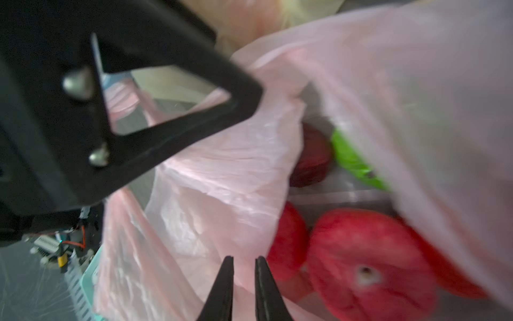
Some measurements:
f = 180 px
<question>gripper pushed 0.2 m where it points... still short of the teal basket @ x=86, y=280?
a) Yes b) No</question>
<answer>b) No</answer>
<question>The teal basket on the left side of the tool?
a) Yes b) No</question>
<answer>a) Yes</answer>
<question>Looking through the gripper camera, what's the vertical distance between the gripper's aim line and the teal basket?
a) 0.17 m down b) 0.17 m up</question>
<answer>a) 0.17 m down</answer>
